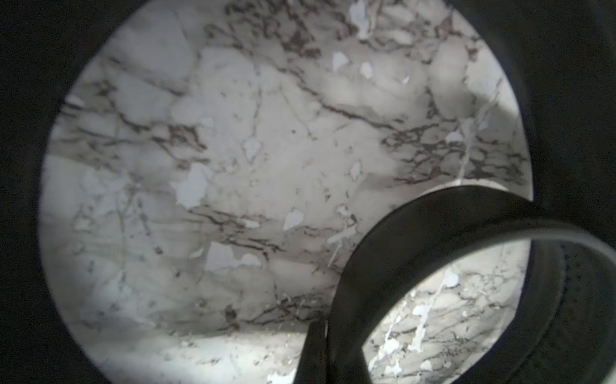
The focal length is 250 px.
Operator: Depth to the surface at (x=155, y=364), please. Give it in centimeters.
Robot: about 9.2 cm
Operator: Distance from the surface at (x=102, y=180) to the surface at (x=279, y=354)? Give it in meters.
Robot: about 0.084 m
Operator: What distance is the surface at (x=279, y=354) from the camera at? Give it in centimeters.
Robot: about 10.3 cm
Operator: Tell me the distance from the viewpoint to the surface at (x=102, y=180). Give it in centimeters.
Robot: about 7.0 cm
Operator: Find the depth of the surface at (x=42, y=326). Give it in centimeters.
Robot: about 7.5 cm
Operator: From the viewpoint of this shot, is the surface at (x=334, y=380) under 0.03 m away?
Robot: no
